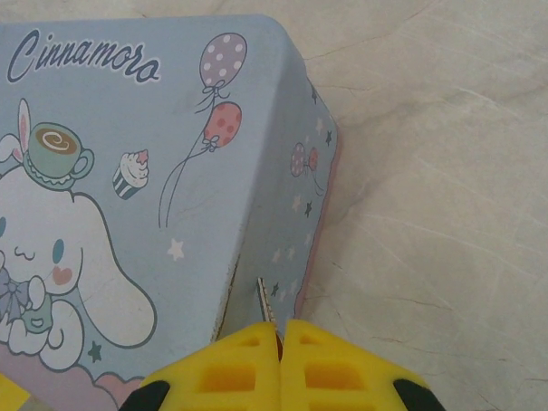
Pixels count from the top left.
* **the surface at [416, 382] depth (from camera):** 6 centimetres
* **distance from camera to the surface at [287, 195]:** 12 centimetres
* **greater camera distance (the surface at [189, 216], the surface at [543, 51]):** the surface at [543, 51]
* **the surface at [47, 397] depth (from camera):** 11 centimetres
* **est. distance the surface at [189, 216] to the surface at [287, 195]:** 3 centimetres
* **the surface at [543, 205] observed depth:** 13 centimetres
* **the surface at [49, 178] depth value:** 13 centimetres
